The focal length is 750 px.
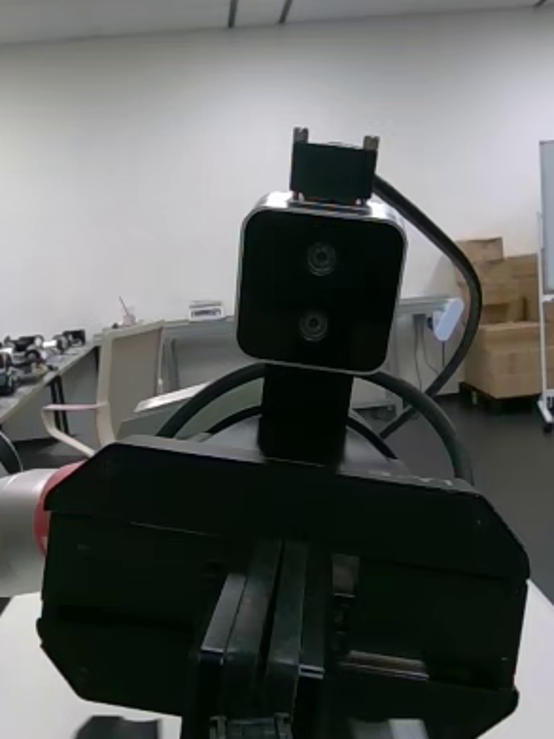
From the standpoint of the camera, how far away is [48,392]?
3832 millimetres

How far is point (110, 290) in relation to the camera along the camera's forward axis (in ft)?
16.762

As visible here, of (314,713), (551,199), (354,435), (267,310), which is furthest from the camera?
(551,199)

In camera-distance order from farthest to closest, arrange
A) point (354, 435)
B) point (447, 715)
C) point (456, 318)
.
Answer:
point (456, 318) > point (354, 435) > point (447, 715)

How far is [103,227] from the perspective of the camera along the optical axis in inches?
200.86

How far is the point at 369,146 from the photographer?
195 mm

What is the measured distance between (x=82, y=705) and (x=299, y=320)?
0.738m

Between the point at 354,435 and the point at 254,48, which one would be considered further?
the point at 254,48

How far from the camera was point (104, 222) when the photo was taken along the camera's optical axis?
16.737 feet

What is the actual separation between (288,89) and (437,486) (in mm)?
5299

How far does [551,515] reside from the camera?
10.553 feet

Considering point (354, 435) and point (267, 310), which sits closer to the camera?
point (267, 310)

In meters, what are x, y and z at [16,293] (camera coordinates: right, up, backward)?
(-1.798, 0.522, -5.093)

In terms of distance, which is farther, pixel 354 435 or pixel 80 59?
pixel 80 59

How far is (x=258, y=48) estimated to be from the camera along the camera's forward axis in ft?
16.731

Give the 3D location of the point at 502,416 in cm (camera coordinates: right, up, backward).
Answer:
(148.4, -31.3, -493.2)

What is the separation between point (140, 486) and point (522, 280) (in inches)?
192.12

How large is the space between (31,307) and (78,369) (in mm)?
1039

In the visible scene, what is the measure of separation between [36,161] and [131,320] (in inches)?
50.05

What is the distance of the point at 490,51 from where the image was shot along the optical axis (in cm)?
510.7

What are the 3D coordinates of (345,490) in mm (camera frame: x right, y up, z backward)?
(16, -28, -173)

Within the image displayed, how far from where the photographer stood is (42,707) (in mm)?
792

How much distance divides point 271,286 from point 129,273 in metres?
5.063
